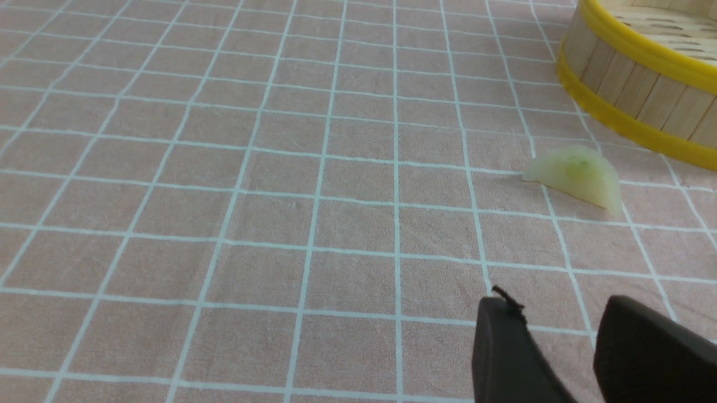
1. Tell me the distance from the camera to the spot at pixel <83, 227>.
26 cm
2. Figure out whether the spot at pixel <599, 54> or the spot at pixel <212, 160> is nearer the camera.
the spot at pixel <212, 160>
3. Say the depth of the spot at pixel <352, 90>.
39 cm
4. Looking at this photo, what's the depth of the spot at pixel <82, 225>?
26 cm
